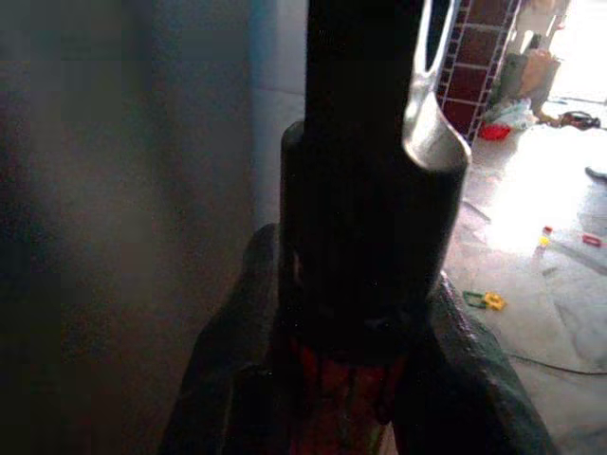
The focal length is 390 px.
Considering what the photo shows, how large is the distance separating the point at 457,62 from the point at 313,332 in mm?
576

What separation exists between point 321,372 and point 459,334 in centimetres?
2.3

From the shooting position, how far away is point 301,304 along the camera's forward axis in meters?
0.06

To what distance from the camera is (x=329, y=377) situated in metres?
0.07

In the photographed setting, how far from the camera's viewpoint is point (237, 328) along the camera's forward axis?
63 mm

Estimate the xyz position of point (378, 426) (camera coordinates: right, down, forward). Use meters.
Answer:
(0.014, 0.038, 0.074)

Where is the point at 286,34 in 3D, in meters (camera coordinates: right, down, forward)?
(-0.031, -0.301, 0.606)

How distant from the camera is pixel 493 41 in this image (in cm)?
51.6

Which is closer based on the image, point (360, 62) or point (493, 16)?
point (360, 62)

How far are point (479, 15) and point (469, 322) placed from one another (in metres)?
0.56

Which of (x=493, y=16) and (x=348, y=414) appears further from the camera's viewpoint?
(x=493, y=16)

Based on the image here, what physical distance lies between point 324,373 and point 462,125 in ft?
1.91

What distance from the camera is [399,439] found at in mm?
68

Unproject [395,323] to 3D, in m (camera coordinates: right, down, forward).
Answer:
(0.014, 0.015, 0.061)

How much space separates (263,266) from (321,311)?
0.74 inches

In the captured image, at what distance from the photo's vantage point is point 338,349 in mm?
63

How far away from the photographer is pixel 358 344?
0.06 metres

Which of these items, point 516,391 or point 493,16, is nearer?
point 516,391

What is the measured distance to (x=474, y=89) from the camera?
546 millimetres

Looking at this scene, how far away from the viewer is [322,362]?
64 mm

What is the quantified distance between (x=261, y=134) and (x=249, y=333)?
27.12 inches
